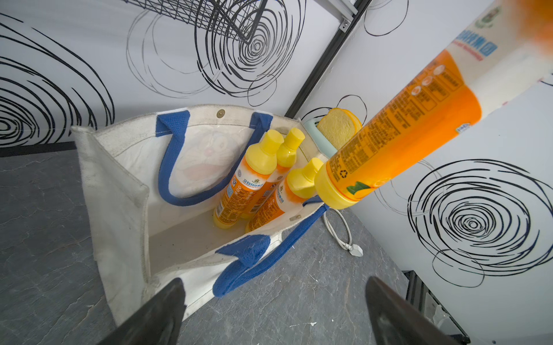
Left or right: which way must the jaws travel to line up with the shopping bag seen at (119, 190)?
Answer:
left
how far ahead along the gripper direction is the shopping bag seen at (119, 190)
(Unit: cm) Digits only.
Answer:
7.7
